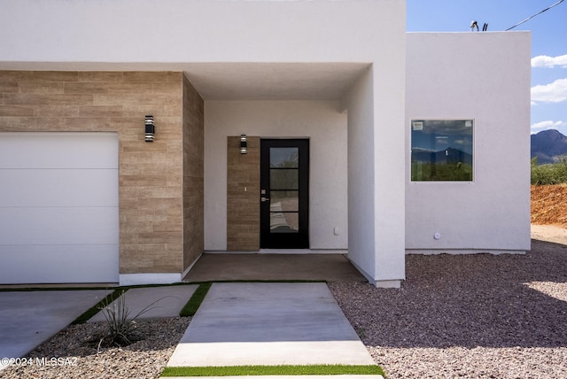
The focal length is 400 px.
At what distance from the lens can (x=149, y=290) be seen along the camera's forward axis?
223 inches

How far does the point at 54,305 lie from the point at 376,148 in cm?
461

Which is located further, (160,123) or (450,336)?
(160,123)

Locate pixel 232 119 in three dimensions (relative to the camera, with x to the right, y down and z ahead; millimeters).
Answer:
(-1060, -1465, 8352)

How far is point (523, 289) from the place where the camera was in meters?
5.70

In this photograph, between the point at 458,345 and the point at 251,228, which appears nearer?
the point at 458,345

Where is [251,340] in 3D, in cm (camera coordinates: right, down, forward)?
(-30, 141, 375)

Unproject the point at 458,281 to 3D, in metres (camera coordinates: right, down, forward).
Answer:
(2.67, 1.40, 6.13)

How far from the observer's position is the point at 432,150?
829 centimetres

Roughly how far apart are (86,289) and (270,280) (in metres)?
2.65

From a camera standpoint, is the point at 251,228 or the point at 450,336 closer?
the point at 450,336

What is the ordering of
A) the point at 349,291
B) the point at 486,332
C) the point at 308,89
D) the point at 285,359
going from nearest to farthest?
1. the point at 285,359
2. the point at 486,332
3. the point at 349,291
4. the point at 308,89

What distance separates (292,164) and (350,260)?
7.84 feet

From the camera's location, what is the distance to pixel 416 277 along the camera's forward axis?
6312mm

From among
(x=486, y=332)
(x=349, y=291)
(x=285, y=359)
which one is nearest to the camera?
(x=285, y=359)

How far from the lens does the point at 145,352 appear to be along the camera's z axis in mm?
3506

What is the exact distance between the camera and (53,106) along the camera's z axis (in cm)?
587

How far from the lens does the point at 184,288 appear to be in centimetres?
569

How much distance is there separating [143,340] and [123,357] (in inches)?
14.5

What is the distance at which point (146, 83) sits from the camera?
5949 mm

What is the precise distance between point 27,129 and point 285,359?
200 inches

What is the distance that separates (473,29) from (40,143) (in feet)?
29.7

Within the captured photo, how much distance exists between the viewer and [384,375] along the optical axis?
10.1 feet
